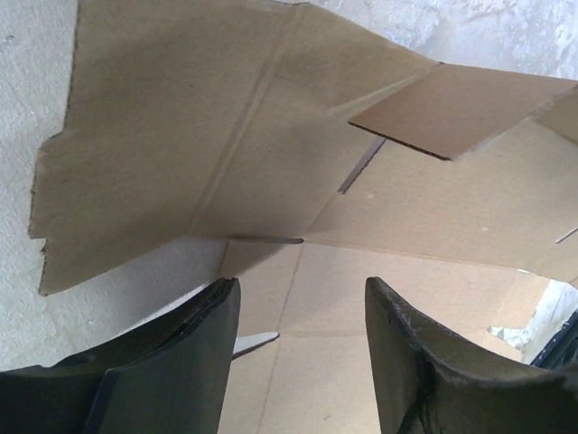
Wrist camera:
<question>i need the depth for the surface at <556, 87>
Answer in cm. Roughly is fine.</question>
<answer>Approximately 8 centimeters.</answer>
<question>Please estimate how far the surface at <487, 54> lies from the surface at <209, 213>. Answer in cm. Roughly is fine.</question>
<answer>Around 19 centimeters, point to point.</answer>
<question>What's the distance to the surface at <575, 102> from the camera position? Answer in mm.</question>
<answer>Around 91 millimeters.</answer>
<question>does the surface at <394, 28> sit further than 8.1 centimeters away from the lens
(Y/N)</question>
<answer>Y</answer>
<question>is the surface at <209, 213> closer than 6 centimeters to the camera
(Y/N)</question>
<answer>N</answer>
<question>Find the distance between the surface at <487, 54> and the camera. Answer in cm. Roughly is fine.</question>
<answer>Looks like 22 centimeters.</answer>
